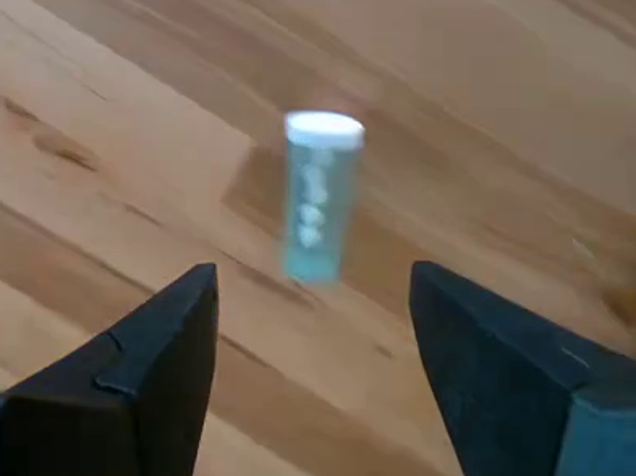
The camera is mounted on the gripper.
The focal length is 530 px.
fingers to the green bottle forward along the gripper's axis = 104mm
